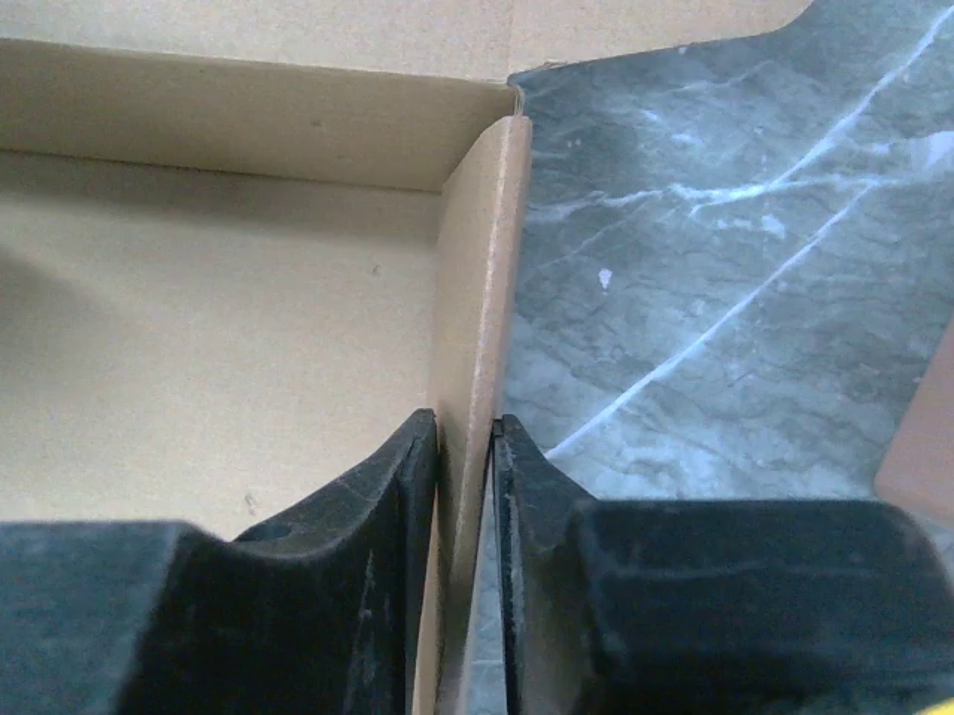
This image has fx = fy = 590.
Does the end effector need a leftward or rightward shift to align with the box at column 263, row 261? Left.
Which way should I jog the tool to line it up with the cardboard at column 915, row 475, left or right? Right.
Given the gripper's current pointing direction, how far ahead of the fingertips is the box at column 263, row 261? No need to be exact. 58 mm.
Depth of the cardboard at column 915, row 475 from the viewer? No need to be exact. 165 mm.
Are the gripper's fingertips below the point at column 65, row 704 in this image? No.
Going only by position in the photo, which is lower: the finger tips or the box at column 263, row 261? The finger tips.
